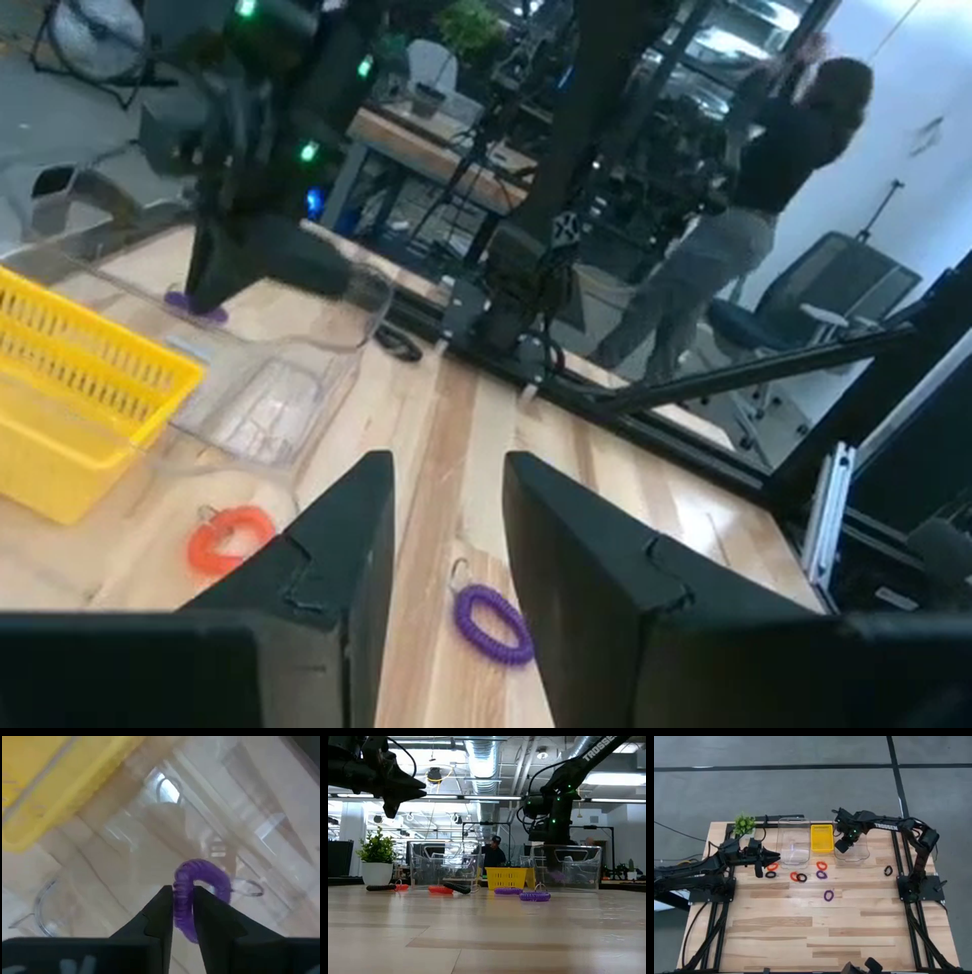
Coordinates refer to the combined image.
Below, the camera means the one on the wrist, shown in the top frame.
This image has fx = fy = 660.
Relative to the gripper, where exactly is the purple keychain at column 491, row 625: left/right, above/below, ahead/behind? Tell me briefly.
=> You'd move 4.9 cm to the right, 22.8 cm down and 22.6 cm forward.
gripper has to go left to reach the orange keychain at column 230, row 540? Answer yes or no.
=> yes
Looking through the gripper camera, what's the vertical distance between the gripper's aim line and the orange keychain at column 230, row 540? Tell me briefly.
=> Go 15.8 cm down.
